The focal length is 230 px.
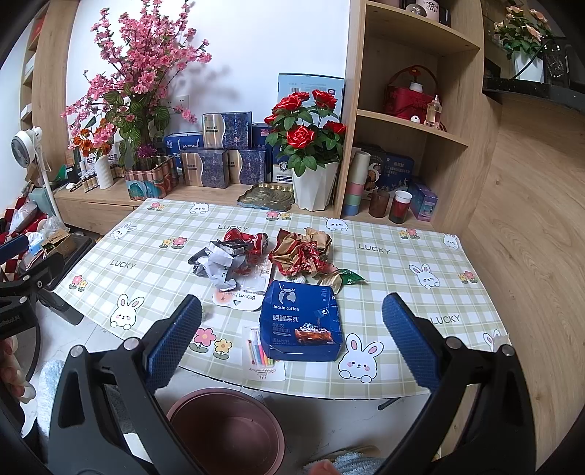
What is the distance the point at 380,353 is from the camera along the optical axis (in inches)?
13.66

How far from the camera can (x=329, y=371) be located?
0.321 meters

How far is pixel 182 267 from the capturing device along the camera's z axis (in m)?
0.496

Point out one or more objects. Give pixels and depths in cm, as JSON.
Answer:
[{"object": "flat pen pack", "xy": [261, 354], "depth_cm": 33.9}, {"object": "coffee box", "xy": [301, 323], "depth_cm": 38.0}]

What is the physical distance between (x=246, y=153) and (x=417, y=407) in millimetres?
1271

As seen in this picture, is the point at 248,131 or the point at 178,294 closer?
the point at 178,294

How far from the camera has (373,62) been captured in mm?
699

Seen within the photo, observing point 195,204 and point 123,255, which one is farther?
point 195,204

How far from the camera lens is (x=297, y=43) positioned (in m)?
0.730

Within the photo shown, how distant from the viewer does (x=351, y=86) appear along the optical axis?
1.901ft

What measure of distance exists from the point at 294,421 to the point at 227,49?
156.7cm

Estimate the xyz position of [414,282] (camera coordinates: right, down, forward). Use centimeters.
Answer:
(30.8, 12.3, 50.2)

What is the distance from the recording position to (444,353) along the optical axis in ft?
0.203

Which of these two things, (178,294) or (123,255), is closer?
(178,294)

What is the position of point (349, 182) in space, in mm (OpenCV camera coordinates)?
(194, -178, 740)

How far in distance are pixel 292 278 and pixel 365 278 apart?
177mm

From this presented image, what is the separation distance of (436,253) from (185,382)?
100.6 cm

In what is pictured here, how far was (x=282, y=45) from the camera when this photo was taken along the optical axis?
2.434ft
